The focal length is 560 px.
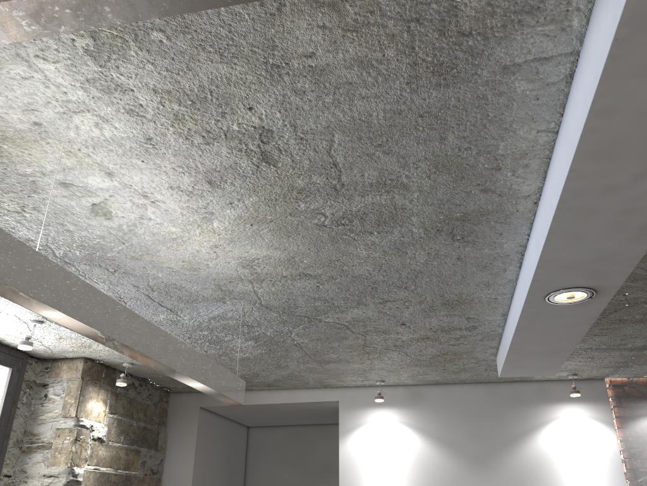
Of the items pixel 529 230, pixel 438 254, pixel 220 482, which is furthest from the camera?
pixel 220 482

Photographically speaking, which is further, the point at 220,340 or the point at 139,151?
the point at 220,340

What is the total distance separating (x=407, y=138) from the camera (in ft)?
5.34

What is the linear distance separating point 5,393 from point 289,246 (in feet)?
8.56

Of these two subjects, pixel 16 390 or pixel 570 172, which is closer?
pixel 570 172

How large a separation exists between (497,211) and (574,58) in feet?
2.50

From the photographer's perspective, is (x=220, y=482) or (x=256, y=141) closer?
(x=256, y=141)

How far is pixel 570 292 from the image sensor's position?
234 centimetres

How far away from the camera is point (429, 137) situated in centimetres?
162

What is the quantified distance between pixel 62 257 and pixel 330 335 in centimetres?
164

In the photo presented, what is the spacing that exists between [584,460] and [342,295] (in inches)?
110

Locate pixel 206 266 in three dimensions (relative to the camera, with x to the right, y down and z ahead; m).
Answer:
(-0.52, 0.10, 2.49)

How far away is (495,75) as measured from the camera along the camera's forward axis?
139cm

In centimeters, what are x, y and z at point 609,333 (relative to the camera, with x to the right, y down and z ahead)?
(172, 55, 338)

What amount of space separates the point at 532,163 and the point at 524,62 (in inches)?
18.1

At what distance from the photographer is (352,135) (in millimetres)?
1614

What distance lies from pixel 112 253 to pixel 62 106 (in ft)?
3.20

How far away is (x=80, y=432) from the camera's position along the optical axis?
3854 mm

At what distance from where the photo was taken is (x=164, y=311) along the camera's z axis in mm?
3083

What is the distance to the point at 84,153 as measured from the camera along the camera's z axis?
67.3 inches

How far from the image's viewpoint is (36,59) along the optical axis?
53.3 inches

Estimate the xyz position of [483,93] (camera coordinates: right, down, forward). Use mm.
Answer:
(414, -386, 1448)

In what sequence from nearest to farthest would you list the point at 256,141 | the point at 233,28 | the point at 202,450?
the point at 233,28 → the point at 256,141 → the point at 202,450
